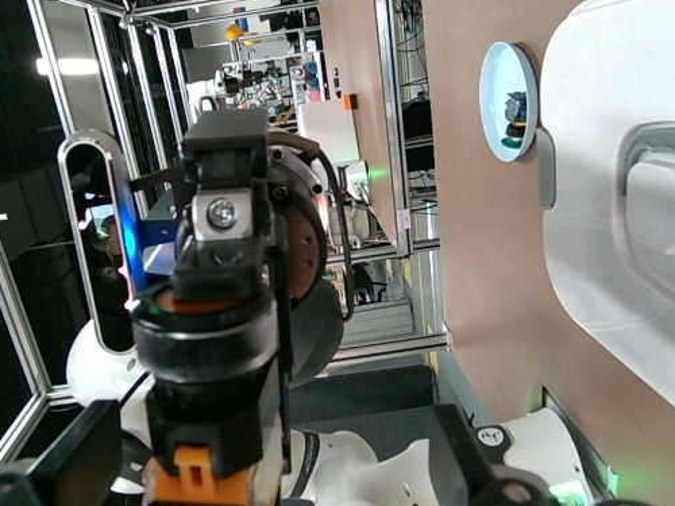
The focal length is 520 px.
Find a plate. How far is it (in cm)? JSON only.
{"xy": [506, 70], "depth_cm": 78.5}
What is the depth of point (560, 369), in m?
0.787
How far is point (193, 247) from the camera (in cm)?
15.0
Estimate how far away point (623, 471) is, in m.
0.647
